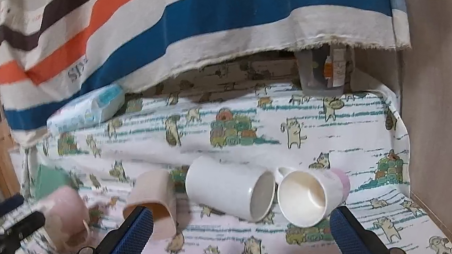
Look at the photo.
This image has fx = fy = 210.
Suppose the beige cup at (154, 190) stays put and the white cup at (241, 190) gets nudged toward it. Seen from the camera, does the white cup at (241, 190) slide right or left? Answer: left
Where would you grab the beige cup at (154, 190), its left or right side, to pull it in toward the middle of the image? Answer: right
